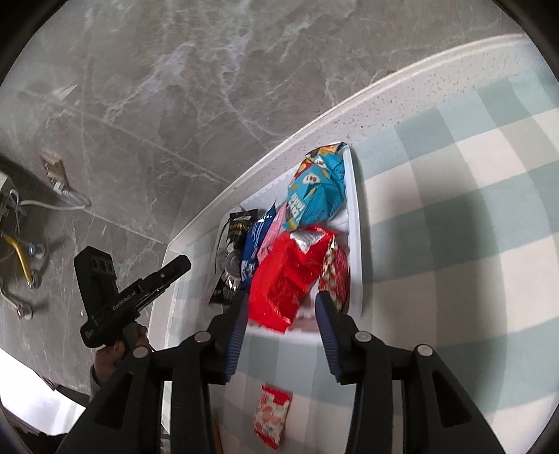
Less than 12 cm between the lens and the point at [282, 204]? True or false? false
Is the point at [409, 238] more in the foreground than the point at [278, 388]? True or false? true
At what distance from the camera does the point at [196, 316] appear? 41.4 cm
